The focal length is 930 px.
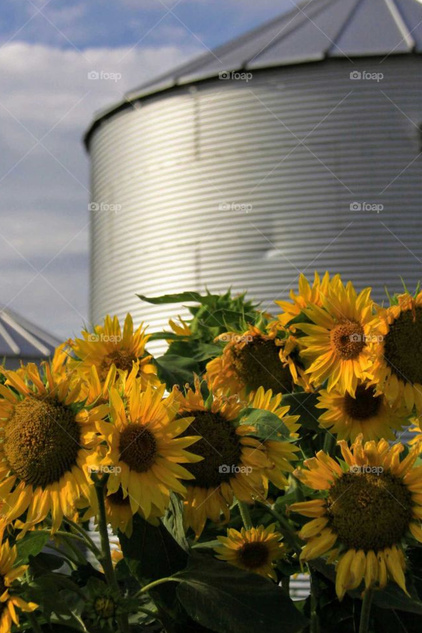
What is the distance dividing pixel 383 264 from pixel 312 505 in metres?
7.97

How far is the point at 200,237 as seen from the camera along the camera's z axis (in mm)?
9183

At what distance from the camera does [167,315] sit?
28.0ft

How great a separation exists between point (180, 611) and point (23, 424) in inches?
8.7

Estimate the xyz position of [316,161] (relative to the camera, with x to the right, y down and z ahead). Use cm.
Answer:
(102, -149, 896)

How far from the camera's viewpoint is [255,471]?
879mm

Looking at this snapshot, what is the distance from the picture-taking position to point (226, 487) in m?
0.87

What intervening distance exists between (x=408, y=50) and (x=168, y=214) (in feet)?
9.34

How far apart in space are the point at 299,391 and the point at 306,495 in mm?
167

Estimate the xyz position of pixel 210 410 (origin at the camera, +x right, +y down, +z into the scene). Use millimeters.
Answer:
(-1, 90, 888)

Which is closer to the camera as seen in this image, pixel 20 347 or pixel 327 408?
pixel 327 408

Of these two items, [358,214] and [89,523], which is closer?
[89,523]

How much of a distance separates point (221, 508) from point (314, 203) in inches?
319

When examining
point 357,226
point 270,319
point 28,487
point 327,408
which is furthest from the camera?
point 357,226

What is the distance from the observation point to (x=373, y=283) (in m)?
8.59

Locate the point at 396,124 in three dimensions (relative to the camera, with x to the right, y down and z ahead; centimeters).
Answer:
(180, -185, 901)

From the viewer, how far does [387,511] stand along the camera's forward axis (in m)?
0.79

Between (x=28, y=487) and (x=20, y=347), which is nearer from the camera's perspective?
(x=28, y=487)

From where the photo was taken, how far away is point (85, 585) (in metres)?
0.86

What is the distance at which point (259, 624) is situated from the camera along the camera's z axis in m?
0.77

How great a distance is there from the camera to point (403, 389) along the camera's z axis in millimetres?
945

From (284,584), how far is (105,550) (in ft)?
0.89

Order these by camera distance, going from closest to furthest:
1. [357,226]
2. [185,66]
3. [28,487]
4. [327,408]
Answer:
1. [28,487]
2. [327,408]
3. [357,226]
4. [185,66]
